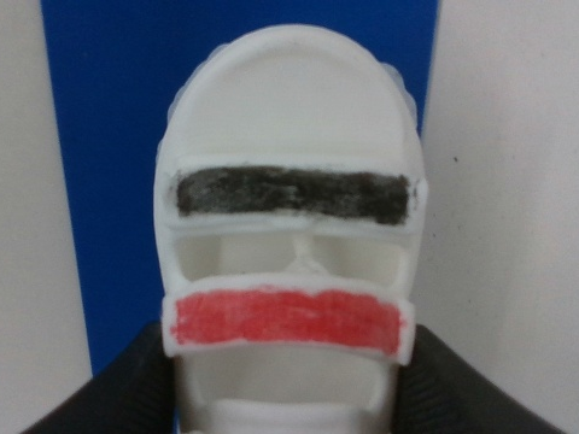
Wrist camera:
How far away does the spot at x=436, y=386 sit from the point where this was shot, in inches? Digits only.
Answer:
3.7
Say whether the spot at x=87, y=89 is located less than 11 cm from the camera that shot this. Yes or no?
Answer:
No.
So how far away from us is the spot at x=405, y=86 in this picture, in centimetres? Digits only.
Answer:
16.9
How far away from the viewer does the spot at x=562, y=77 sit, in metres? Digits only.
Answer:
0.171
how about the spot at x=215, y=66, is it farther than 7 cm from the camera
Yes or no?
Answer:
Yes.
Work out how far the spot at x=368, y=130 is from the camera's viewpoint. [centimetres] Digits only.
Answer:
11.9
